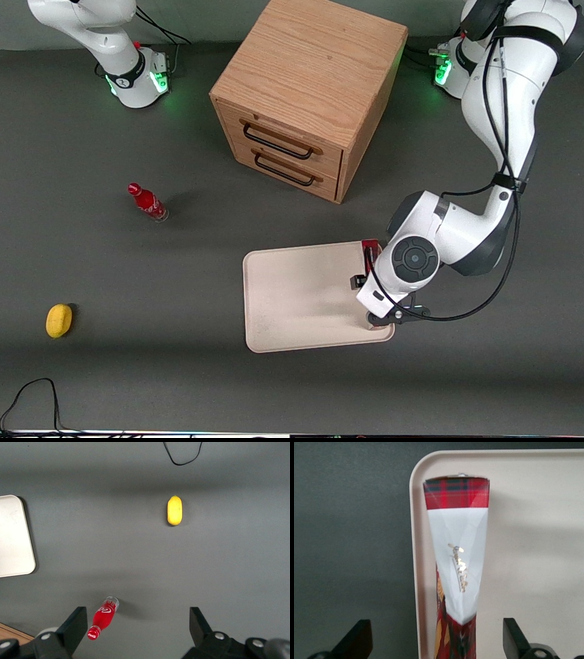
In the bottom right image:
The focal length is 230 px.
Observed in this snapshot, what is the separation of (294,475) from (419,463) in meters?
0.135

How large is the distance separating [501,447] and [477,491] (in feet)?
0.421

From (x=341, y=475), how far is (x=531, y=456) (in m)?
0.196

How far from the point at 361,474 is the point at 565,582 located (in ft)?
0.823

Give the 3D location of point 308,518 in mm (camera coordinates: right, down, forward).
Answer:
(-143, -36, 255)

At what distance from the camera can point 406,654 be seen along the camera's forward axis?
286mm

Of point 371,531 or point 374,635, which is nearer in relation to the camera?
point 371,531

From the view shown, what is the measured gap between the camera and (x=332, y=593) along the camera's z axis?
27.4cm

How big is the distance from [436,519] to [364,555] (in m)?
0.155

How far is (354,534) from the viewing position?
254mm

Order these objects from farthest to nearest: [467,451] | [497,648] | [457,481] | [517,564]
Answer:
[497,648], [517,564], [467,451], [457,481]

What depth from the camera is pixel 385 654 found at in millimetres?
288

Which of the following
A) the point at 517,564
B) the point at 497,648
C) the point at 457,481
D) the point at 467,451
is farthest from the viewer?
the point at 497,648

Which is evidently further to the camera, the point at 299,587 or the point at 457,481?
the point at 299,587

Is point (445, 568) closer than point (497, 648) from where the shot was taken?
Yes

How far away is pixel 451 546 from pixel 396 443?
0.505 feet

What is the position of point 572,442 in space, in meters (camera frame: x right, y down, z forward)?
(0.132, -0.107, 0.213)

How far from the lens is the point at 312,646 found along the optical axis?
295mm

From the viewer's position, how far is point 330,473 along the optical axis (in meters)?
0.241

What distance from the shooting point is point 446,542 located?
13.0cm

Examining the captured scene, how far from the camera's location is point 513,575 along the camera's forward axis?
246 mm

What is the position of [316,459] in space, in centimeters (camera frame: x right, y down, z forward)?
(-12.7, -9.5, 23.9)

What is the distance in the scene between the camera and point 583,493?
22.1 centimetres
